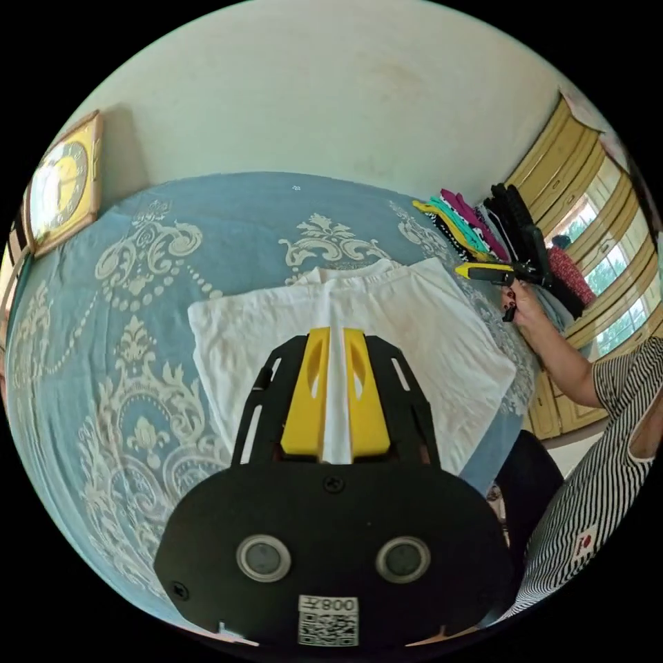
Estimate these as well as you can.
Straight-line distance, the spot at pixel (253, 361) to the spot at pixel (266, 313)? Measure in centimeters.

6

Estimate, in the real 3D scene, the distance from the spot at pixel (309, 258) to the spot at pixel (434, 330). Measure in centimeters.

25

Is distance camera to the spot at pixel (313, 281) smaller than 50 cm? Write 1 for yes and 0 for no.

1

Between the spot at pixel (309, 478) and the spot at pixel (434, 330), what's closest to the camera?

spot at pixel (309, 478)

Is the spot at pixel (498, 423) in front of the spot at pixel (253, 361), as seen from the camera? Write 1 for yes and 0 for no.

0

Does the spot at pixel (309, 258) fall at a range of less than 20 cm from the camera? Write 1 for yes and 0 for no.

0

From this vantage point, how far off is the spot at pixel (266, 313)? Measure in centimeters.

23

